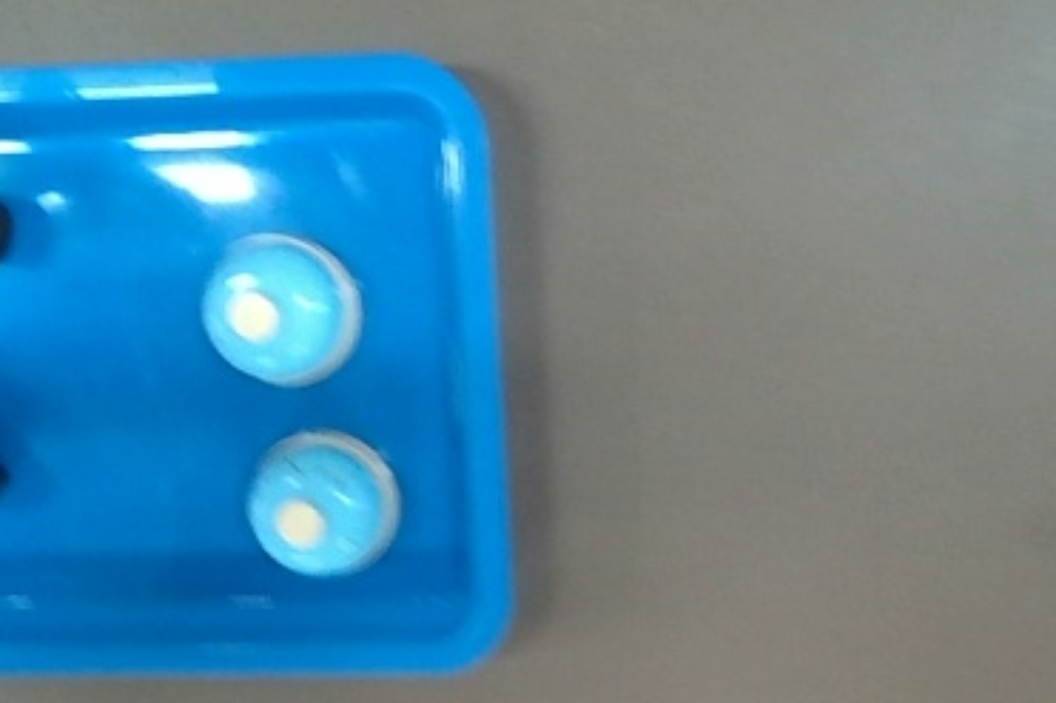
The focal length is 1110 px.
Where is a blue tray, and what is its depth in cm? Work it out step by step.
Pixel: (115, 559)
Edges: (104, 65), (127, 671)
Size in pixels = √((127 - 104)² + (671 - 65)²) = 606 px
True size ≈ 26.4 cm
Distance = focal length · true size / size in pixels = 1110 · 26.4 / 606 = 48.4 cm
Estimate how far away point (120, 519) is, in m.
0.521
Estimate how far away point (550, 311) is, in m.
0.487
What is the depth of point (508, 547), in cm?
48.4
